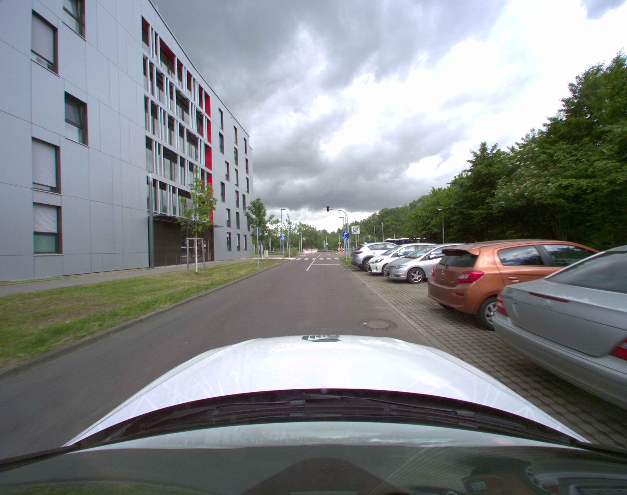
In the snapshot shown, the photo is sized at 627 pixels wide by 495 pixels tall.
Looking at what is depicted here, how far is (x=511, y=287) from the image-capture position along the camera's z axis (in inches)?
103

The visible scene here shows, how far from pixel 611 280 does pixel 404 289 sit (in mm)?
5719

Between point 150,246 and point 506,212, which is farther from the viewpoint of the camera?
point 150,246

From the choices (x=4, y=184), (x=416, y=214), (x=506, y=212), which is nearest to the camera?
(x=4, y=184)

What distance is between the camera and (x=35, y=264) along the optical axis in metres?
10.0

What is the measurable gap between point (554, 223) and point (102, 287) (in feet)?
63.5

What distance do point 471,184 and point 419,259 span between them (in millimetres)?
9189

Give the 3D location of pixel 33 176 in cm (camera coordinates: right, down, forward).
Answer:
(-1230, -297, 1014)

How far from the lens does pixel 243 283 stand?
1022 cm

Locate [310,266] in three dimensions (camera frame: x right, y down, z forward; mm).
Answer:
(-597, 1645, 19026)

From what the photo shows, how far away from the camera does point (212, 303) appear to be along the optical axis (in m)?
6.49

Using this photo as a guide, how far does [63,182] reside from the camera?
11233 millimetres

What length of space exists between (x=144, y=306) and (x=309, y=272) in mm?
9849

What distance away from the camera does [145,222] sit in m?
15.8

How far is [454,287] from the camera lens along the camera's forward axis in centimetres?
420

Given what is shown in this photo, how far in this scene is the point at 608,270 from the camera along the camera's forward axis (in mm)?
2365

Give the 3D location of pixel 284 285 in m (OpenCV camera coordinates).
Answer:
(-1.37, 1.59, 9.62)

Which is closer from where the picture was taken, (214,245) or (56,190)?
(56,190)

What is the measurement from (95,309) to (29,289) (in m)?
3.43

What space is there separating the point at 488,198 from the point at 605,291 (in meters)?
13.5

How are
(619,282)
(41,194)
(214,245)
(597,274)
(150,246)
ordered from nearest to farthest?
(619,282)
(597,274)
(41,194)
(150,246)
(214,245)

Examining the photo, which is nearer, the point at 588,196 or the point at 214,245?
the point at 588,196

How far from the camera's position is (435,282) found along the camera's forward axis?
4.86 m
